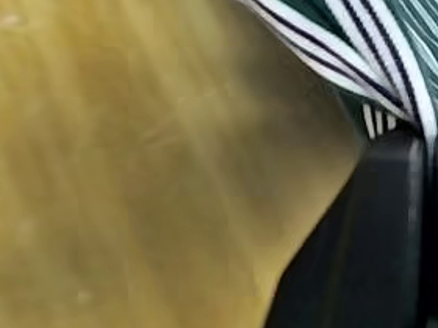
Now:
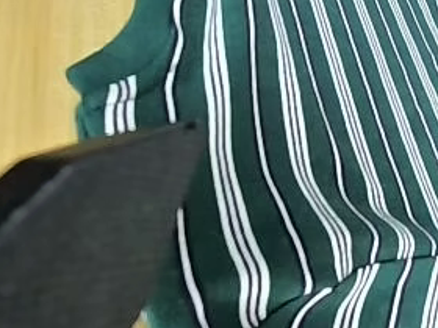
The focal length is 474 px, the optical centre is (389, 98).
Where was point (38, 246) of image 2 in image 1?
on the gripper
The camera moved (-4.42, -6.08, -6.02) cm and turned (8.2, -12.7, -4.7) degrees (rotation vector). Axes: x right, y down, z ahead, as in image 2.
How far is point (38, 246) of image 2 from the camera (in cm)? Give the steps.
In image 1: it moves with the camera, so can't triangulate
Estimated depth ≈ 5.0 cm
